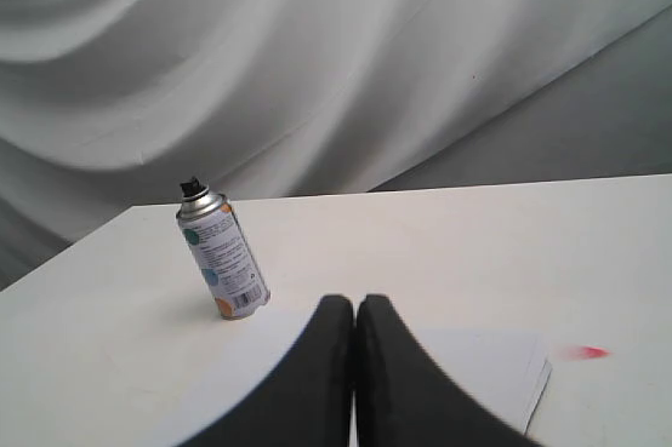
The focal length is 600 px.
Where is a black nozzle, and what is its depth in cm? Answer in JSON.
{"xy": [192, 189], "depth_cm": 63.4}
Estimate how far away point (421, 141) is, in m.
1.045
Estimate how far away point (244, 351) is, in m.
0.595
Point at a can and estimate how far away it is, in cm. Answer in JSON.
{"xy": [208, 221], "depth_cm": 62.5}
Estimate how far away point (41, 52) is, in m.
1.373
